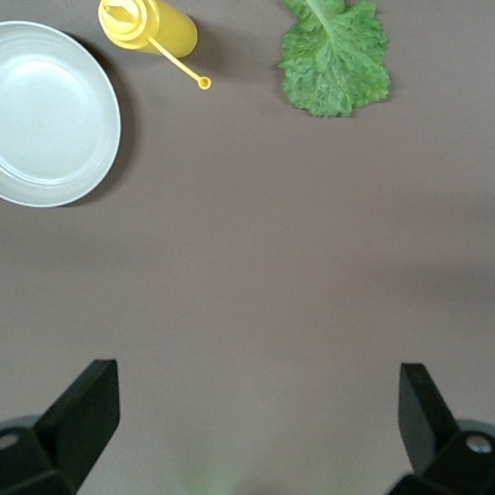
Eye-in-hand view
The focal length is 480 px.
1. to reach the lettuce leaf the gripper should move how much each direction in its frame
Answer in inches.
right 2.1 inches, up 6.8 inches and forward 13.5 inches
